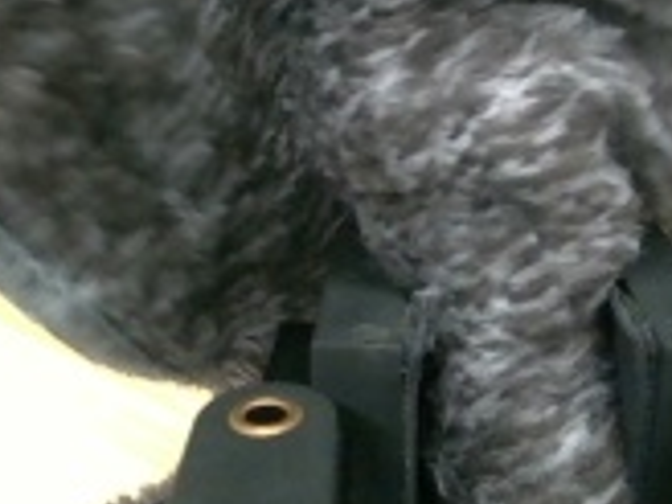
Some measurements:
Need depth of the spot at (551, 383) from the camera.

79 millimeters

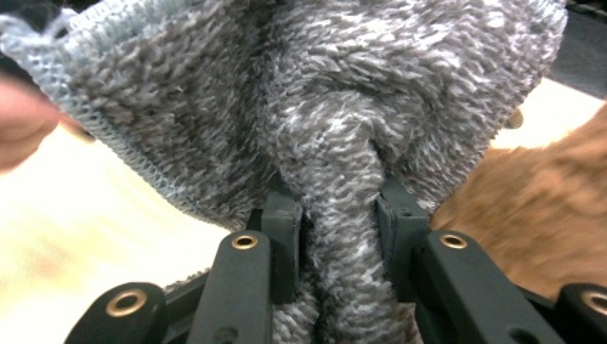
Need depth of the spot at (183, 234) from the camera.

220 millimeters

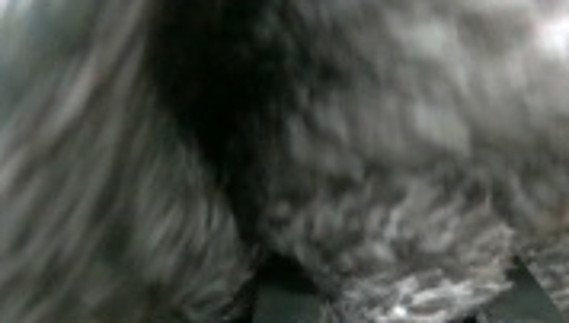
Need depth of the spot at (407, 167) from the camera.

77 millimeters

